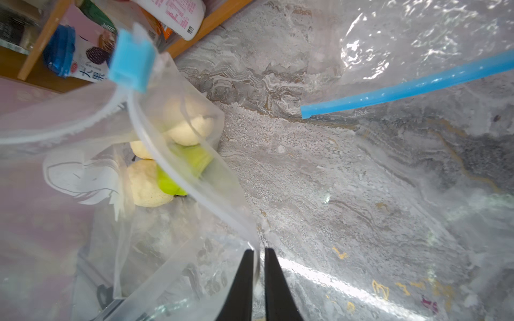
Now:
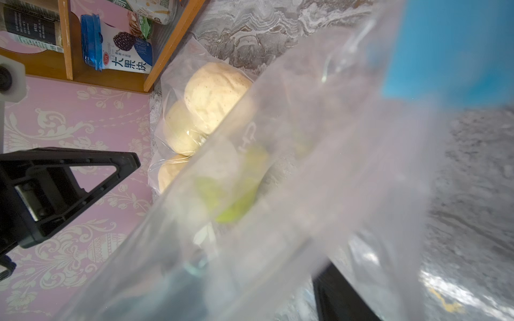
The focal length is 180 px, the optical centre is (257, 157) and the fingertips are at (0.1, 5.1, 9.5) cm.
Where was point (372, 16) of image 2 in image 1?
[303, 90]
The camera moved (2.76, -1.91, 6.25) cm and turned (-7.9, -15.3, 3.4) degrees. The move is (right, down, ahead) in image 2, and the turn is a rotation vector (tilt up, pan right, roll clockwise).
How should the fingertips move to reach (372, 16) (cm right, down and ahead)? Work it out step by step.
In image 1: (303, 90)
Lens distortion: small
Without the rotation = (303, 90) rotated by (7.9, 15.3, -3.4) degrees = (359, 45)
Parallax in y = 45 - 16 = 29 px
Pixels from centre = 45 - 157 = -112 px
Depth = (focal length * move down - pixels from centre * move ahead) / parallax = (180 * (-1.91) - (-112) * 6.25) / 29 = (-343.8 - (-700)) / 29 = 356.2 / 29 = 12.3 cm
Right of the camera ~ 7.9 cm
Down from the camera ~ -9.0 cm
From the fingertips = (right, down, depth) - fingertips = (7.9, -9.0, 12.3) - (0.1, 5.1, 9.5) = (7.8, -14.1, 2.8) cm
Would the fingertips close on that exact spot? no
